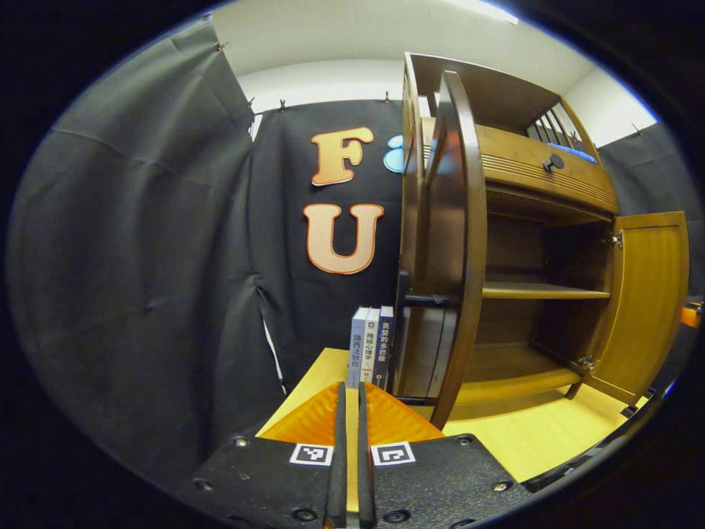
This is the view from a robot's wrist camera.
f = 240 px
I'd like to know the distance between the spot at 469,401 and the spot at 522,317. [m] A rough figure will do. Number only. 0.48
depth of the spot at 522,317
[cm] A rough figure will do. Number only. 68
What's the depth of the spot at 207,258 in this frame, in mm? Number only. 677
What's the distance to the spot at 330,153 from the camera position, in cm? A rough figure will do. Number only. 99
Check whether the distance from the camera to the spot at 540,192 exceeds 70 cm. no
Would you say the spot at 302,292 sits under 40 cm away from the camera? no
